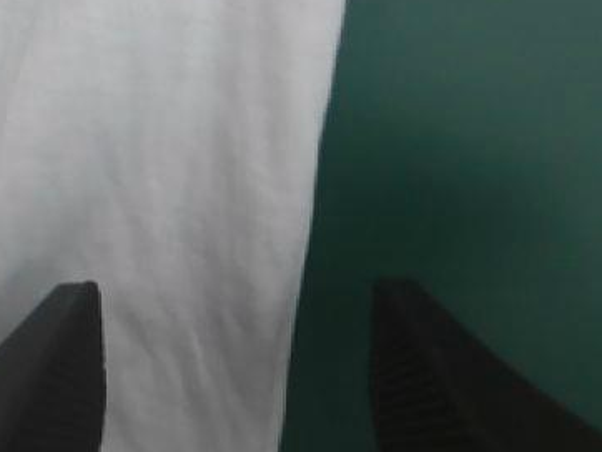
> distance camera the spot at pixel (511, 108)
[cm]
approximately 14.2 centimetres
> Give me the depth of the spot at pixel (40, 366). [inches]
approximately 3.7 inches
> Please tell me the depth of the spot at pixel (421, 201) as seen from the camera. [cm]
approximately 14.6 centimetres
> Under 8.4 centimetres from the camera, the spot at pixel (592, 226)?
no
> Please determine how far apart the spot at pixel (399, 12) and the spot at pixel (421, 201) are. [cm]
approximately 3.3 centimetres
